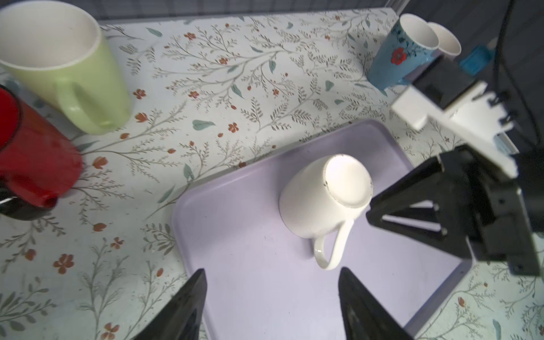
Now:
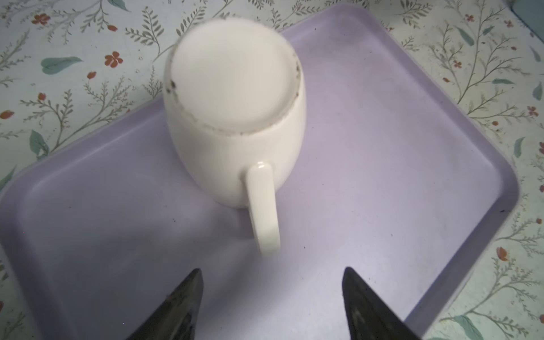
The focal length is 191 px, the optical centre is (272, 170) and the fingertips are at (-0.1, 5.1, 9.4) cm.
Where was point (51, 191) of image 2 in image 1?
[196, 204]
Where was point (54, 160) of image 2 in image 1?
[202, 186]
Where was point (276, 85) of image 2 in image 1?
[361, 188]
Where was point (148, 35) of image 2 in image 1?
[253, 115]
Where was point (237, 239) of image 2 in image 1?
[301, 257]
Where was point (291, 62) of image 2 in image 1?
[366, 178]
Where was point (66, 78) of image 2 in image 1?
[206, 134]
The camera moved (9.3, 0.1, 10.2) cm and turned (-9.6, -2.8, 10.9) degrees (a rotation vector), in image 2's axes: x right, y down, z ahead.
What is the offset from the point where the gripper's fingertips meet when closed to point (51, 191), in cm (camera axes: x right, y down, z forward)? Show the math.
Match in image 1: (196, 204)
Lens distortion: small
Corrected for the turn = (196, 204) rotated by (9.6, 2.8, -10.9) degrees = (213, 184)
Shift in x = 213 - 51 = 162 px
Pixels from centre = 213 - 272 = -59 px
Depth = (focal length * move right - pixels from centre * move ahead) / shift = (191 * 9.3 - (-59) * 10.2) / 162 = (1776.3 - (-601.8)) / 162 = 2378.1 / 162 = 14.7 cm
Right of the camera = (x - centre x) * depth / focal length = (51 - 272) * 14.7 / 191 = -17.0 cm
Down from the camera = (y - centre y) * depth / focal length = (191 - 170) * 14.7 / 191 = 1.6 cm
Offset = (right, down, depth) - fingertips = (-17.0, 1.6, 14.7) - (-0.1, 5.1, 9.4) = (-16.9, -3.5, 5.3) cm
If I closed now, would that point be between the fingertips? no
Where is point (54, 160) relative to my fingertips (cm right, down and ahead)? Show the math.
Match in image 1: (202, 186)
Lens distortion: small
Corrected for the turn = (202, 186) rotated by (9.6, 2.8, -10.9) degrees = (214, 166)
Shift in x = 214 - 54 = 160 px
Pixels from centre = 214 - 272 = -58 px
Depth = (focal length * move right - pixels from centre * move ahead) / shift = (191 * 9.3 - (-58) * 10.2) / 160 = (1776.3 - (-591.6)) / 160 = 2367.9 / 160 = 14.8 cm
Right of the camera = (x - centre x) * depth / focal length = (54 - 272) * 14.8 / 191 = -16.9 cm
Down from the camera = (y - centre y) * depth / focal length = (160 - 170) * 14.8 / 191 = -0.8 cm
Offset = (right, down, depth) - fingertips = (-16.9, -0.8, 14.8) - (-0.1, 5.1, 9.4) = (-16.8, -5.9, 5.4) cm
If I closed now, would that point be between the fingertips? no
